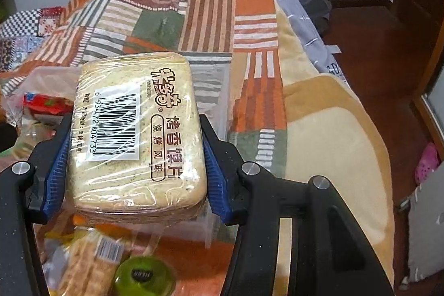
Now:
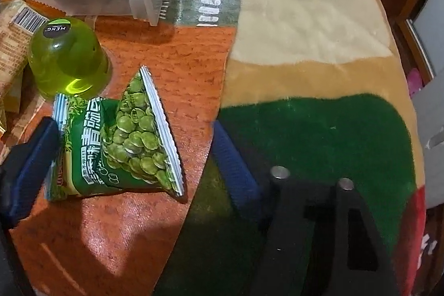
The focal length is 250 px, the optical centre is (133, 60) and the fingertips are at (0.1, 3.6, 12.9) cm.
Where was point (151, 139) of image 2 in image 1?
out of view
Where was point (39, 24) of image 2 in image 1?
[115, 251]
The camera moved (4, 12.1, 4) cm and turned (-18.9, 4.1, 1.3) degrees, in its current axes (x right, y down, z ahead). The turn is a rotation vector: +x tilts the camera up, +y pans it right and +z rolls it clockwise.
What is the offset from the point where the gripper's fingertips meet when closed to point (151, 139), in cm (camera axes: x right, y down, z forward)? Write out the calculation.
Same point in image 1: out of view, so can't triangulate
Depth: about 9.4 cm
Right of the camera = (x - centre x) * depth / focal length = (151 - 133) * 9.4 / 250 = 0.7 cm
Down from the camera = (y - centre y) * depth / focal length = (139 - 60) * 9.4 / 250 = 3.0 cm
From the fingertips = (right, down, depth) - fingertips = (0.7, 3.0, 9.4) - (0.1, 3.6, 12.9) = (0.6, -0.6, -3.5) cm
Between the fingers? maybe
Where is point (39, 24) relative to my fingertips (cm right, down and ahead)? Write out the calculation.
Same point in image 1: (115, 251)
Lens distortion: too large to triangulate
Depth: about 15.9 cm
Right of the camera: about -6.4 cm
Down from the camera: about -2.4 cm
From the fingertips = (right, down, depth) - fingertips = (-6.4, -2.4, 15.9) - (0.1, 3.6, 12.9) = (-6.5, -6.0, 3.0) cm
Between the fingers? no
